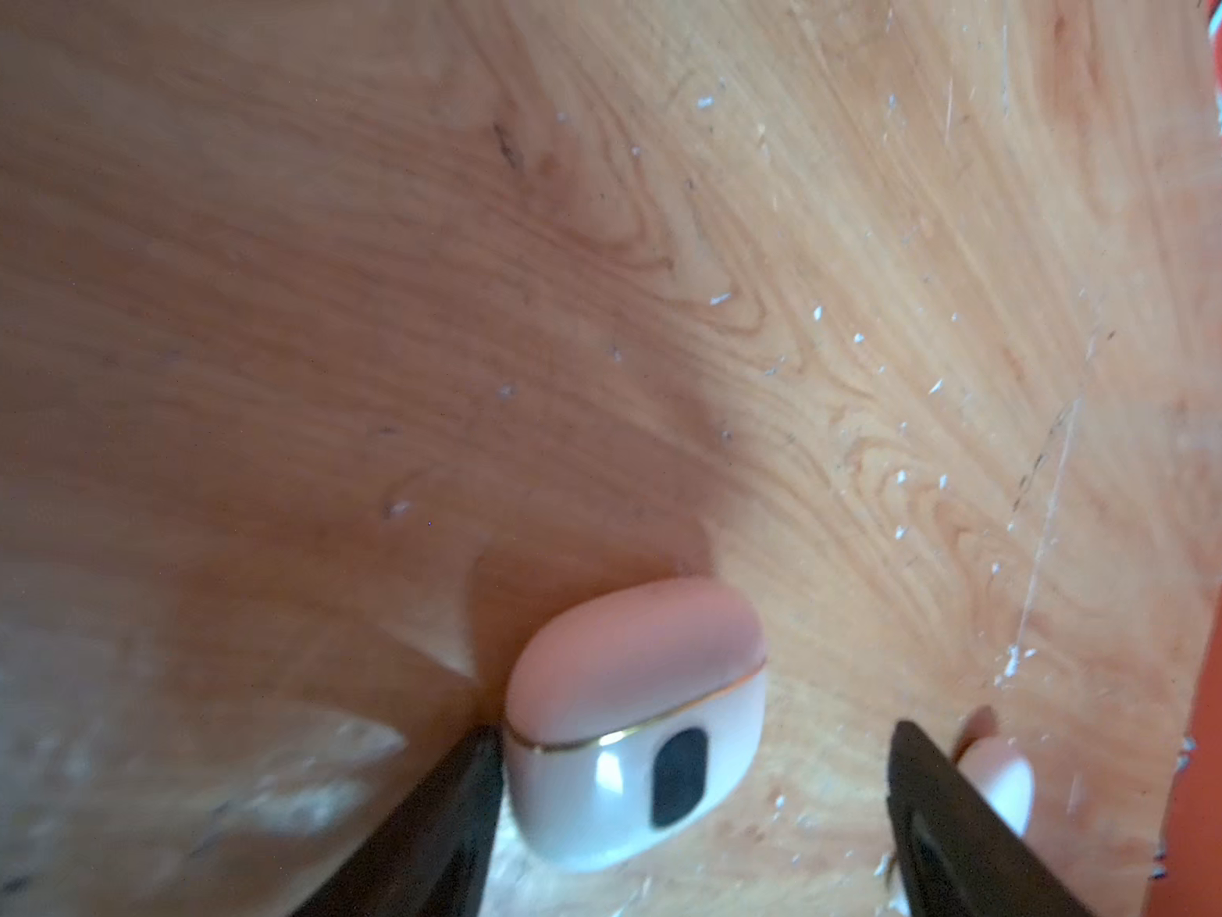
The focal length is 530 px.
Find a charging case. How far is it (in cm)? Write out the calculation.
Position in the image: (639, 678)
Endpoints: (505, 757), (764, 689)
Size in the image = √((764 - 505)² + (757 - 689)²) = 268 px
True size ≈ 5.0 cm
Distance = focal length × true size / size in the image = 530 × 5.0 / 268 = 9.9 cm
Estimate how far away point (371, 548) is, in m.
0.083
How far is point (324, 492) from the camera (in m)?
0.079
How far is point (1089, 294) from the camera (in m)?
0.249
